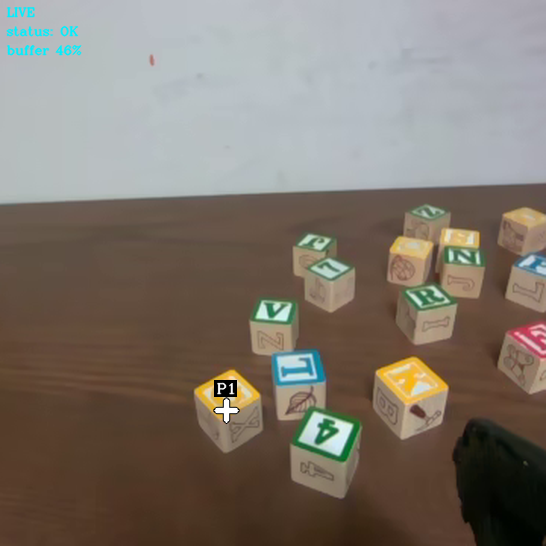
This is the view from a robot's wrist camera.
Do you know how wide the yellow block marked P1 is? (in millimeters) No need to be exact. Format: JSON {"answer_mm": 40}
